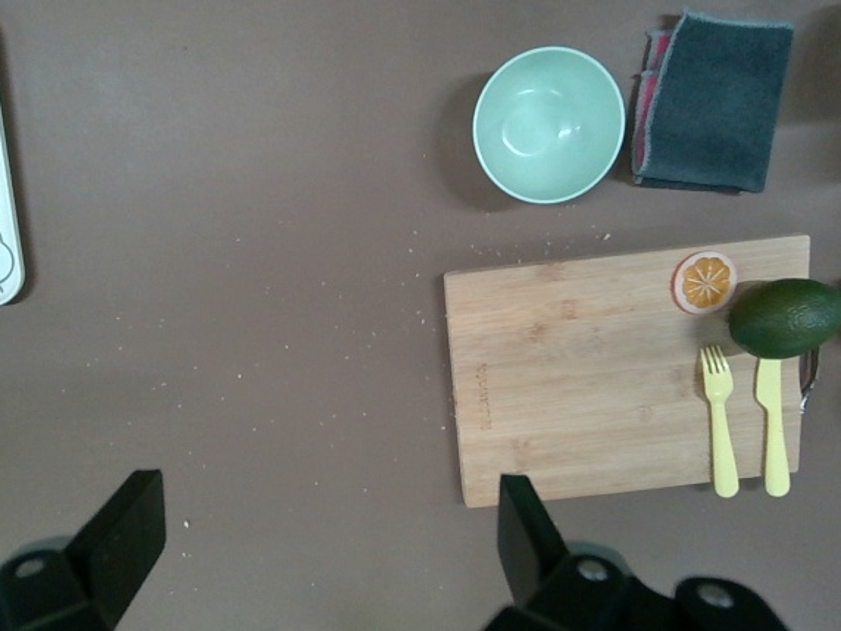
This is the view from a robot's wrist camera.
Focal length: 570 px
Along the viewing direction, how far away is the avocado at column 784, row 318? ~45.9 cm.
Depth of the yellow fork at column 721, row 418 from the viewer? ~53.4 cm.
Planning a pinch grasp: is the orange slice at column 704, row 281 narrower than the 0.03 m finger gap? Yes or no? No.
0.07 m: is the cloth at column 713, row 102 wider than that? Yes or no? Yes.
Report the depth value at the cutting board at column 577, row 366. ~52.7 cm.
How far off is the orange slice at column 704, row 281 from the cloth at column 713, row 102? ~15.5 cm.
